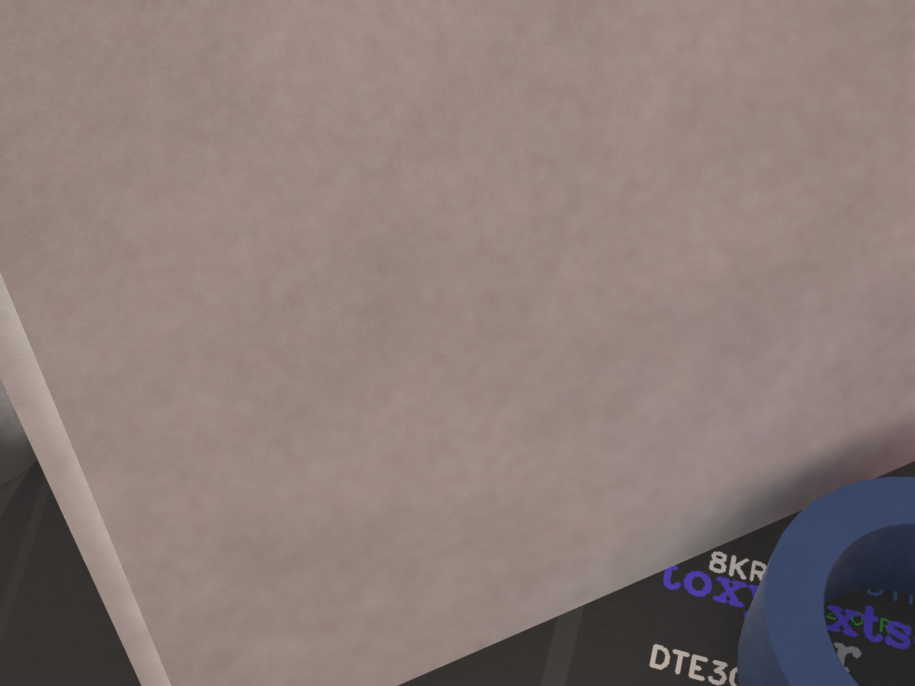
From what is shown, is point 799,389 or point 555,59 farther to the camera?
point 799,389

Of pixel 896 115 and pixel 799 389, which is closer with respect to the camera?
pixel 896 115

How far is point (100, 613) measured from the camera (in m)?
0.451

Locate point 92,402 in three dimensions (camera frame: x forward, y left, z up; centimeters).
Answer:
(25.8, 7.7, -1.3)

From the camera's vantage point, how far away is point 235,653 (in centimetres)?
36.5

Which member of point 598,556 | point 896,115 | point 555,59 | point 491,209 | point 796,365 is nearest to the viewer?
point 555,59

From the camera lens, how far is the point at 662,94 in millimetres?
266

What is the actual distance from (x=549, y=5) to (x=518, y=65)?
0.045 feet

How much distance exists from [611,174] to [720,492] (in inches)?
7.53

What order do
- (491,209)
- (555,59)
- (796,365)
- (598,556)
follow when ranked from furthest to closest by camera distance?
(598,556) → (796,365) → (491,209) → (555,59)

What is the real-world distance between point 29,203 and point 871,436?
34.1 cm

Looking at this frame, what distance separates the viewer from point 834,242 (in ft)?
1.127

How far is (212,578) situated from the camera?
32.9 cm

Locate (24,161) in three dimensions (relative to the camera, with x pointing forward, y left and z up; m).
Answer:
(0.207, 0.074, 0.031)

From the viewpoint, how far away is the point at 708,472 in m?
0.418

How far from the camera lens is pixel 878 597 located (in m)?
0.458

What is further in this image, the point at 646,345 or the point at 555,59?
the point at 646,345

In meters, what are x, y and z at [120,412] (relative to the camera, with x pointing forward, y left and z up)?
(0.264, 0.073, -0.015)

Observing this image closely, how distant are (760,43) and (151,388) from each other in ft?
0.501

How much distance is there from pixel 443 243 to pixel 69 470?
0.325 ft

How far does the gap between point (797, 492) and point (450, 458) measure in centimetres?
18.7

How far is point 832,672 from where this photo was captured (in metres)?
0.388

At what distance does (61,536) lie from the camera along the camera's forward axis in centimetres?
47.1
